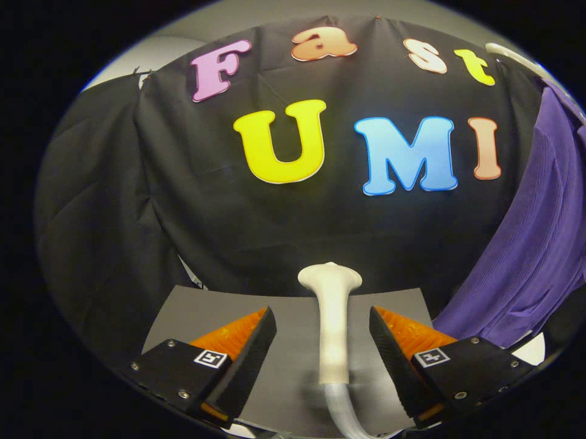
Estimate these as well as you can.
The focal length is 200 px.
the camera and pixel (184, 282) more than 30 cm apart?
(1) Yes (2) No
1
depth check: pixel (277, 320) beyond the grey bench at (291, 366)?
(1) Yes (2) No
1
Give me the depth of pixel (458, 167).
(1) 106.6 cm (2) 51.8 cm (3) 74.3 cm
2
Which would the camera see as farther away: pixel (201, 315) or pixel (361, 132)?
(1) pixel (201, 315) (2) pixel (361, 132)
2
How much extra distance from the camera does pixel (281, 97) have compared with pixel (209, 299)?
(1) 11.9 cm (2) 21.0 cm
2
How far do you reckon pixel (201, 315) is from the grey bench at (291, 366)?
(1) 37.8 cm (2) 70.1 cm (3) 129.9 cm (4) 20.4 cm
4
